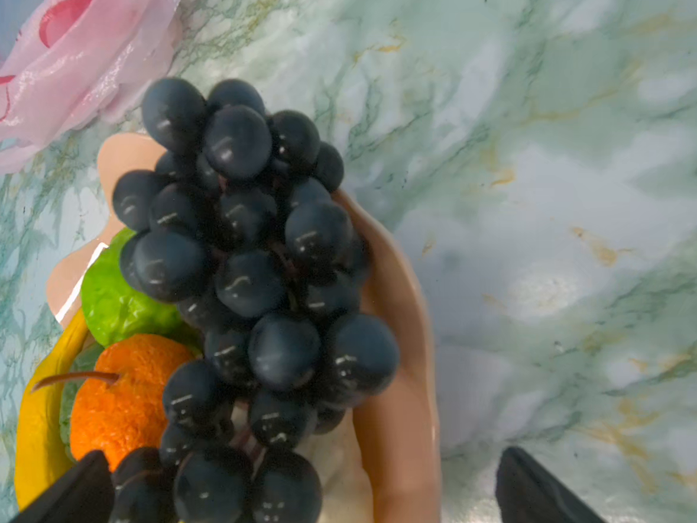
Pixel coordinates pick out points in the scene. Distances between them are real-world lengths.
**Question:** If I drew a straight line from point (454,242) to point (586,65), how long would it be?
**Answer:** 74 millimetres

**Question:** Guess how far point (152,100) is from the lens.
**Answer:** 100 millimetres

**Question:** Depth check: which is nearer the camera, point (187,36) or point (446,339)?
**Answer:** point (446,339)

